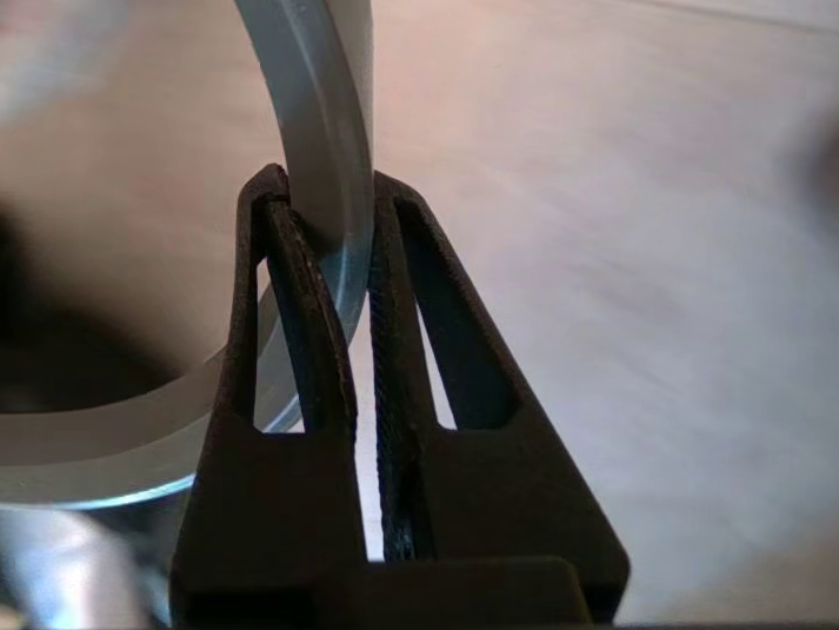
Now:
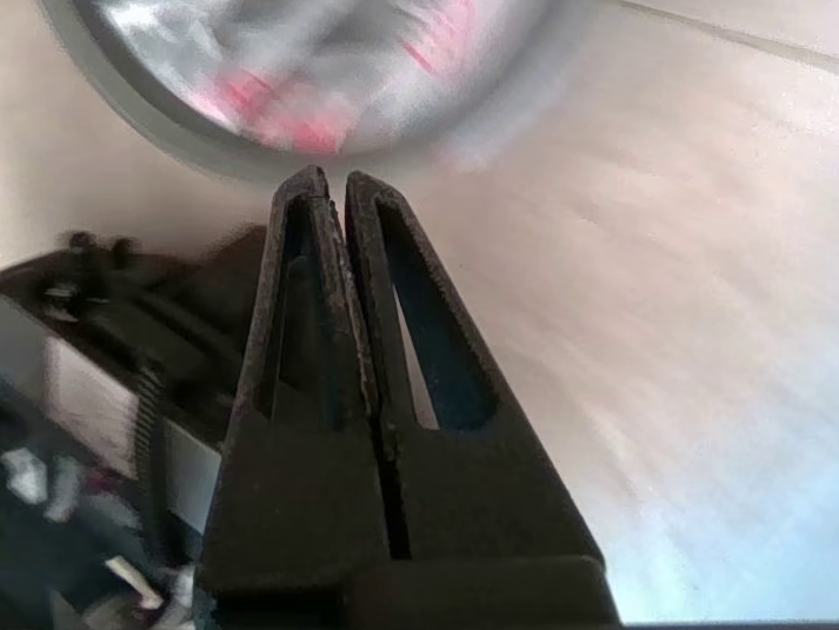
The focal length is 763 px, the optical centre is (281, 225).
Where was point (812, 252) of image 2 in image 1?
[402, 114]
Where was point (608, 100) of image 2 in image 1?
[222, 17]
